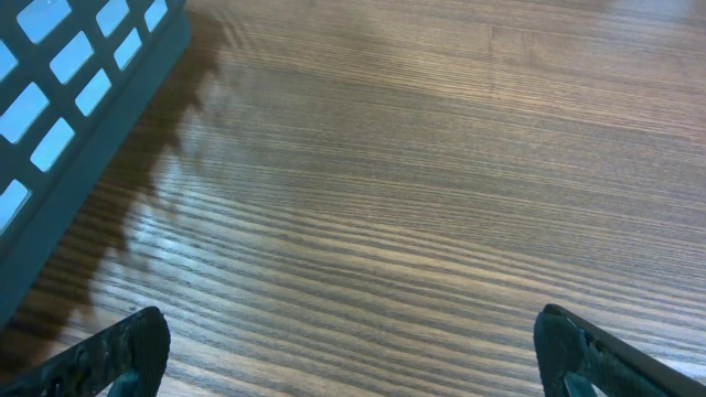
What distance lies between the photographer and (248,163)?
23.5cm

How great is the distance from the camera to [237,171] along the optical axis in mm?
232

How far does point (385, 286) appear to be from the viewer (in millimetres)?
201

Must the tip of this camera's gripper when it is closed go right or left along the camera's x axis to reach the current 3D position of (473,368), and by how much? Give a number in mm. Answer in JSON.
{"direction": "right", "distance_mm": 62}

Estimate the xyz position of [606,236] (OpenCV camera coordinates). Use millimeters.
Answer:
(160, 24, 225)

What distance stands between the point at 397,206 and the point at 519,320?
3.69 inches

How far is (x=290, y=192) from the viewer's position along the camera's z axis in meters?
0.227

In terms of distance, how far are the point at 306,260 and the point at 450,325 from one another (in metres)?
0.087

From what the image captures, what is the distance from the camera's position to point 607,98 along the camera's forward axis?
0.287 meters

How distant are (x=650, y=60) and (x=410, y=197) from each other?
0.272 m

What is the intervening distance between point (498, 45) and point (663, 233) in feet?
0.628

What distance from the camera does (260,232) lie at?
213mm

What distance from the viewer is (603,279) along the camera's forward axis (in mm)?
210

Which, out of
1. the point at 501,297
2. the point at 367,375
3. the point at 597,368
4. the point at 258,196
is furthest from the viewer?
the point at 258,196

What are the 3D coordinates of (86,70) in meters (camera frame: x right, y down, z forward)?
(-0.136, -0.066, 0.180)

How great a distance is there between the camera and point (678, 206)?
0.239 metres

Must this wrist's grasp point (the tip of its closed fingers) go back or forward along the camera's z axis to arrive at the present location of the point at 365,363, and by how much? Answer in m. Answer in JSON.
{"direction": "forward", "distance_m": 0.086}

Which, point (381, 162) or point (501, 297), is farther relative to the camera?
point (381, 162)

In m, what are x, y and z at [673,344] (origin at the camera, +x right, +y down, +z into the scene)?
(0.175, 0.079, 0.194)

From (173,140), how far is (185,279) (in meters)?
0.100

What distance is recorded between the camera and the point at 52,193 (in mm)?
183

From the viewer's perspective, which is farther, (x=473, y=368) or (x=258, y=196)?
(x=258, y=196)

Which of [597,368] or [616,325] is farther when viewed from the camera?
[616,325]

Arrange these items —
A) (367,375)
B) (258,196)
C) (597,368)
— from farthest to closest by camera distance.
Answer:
1. (258,196)
2. (367,375)
3. (597,368)

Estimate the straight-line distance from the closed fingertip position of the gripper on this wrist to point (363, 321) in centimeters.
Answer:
10.1

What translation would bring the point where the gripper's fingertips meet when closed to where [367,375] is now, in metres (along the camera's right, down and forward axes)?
(0.008, 0.055, 0.083)

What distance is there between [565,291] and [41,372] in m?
0.229
